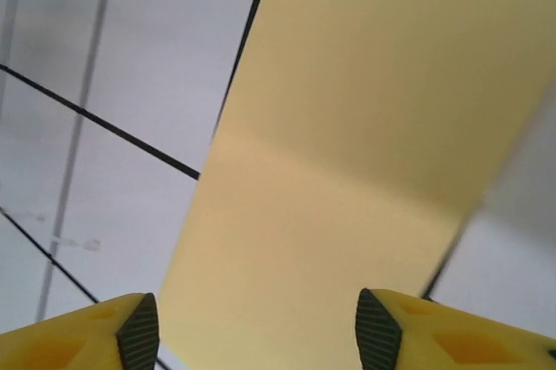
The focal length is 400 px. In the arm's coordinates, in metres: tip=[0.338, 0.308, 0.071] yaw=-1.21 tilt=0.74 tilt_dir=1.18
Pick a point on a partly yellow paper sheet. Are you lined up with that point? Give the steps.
Partly yellow paper sheet: pixel (407, 46)
Spot straight below the gripper: (349, 260)
Error right in the image ≈ 0.023 m
Error up in the image ≈ 0.074 m
Image right, in the arm's axes = (cos(yaw), sin(yaw)) = (cos(-1.21), sin(-1.21)) = (0.353, -0.936)
Image up, in the arm's axes = (-sin(yaw), cos(yaw)) = (0.936, 0.353)
Move = error right * image right + error up * image up = 0.023 * (0.353, -0.936) + 0.074 * (0.936, 0.353) = (0.077, 0.005) m
New position = tip + move = (0.338, 0.308) + (0.077, 0.005) = (0.415, 0.313) m
Length of the move = sqrt(0.077^2 + 0.005^2) = 0.077 m
Lined up (within 0.02 m)? 0.077 >= 0.02, so no
